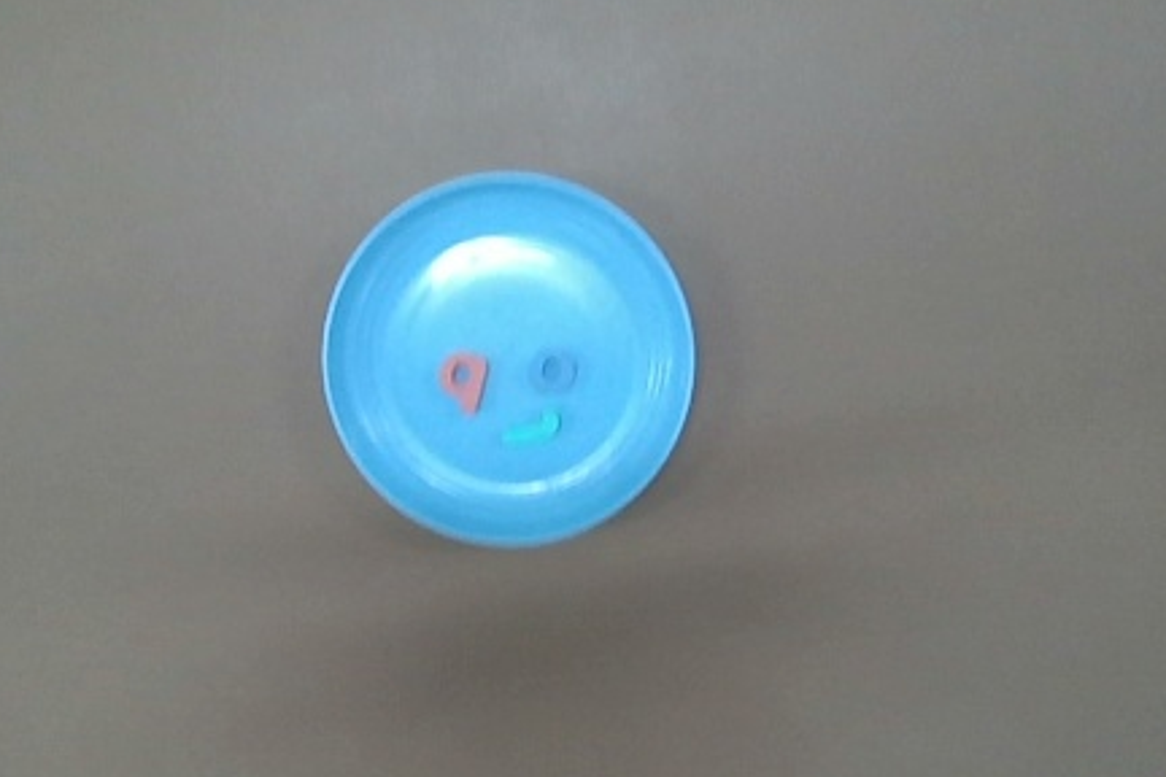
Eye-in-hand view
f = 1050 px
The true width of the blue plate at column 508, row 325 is 20 cm.
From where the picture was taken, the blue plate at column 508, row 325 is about 57 cm away.
